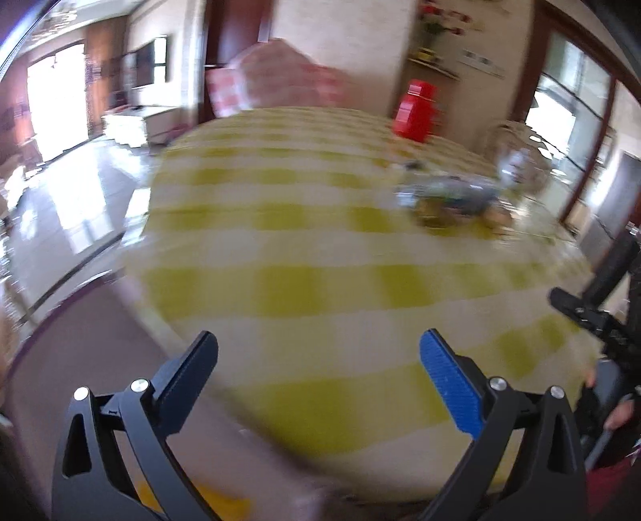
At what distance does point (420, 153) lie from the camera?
64.8cm

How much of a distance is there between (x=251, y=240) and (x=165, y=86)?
11.243 feet

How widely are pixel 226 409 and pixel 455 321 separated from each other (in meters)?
0.22

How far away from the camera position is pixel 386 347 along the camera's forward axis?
19.2cm

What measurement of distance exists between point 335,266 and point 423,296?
9.7 centimetres

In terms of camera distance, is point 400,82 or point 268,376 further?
point 400,82

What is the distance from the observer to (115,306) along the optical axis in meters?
0.18

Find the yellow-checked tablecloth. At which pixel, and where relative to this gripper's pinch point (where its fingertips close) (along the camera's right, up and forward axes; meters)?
[313,288], offset (-0.006, 0.012, 0.093)

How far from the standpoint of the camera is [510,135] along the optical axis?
1074 millimetres

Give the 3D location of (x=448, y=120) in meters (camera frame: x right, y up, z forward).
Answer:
(0.877, 0.979, 1.308)

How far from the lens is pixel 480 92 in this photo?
106.9cm

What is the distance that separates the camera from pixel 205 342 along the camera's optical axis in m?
0.10

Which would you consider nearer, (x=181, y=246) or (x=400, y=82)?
(x=181, y=246)

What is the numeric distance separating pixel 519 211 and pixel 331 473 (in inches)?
29.78

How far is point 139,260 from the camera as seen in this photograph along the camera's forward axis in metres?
0.21

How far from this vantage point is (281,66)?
1.01 m

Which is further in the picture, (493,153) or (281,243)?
(493,153)

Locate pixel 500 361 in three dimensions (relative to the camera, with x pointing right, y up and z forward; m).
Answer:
(0.187, -0.101, 0.189)

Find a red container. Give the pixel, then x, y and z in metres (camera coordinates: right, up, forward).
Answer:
(415,110), at (0.336, 0.540, 0.702)
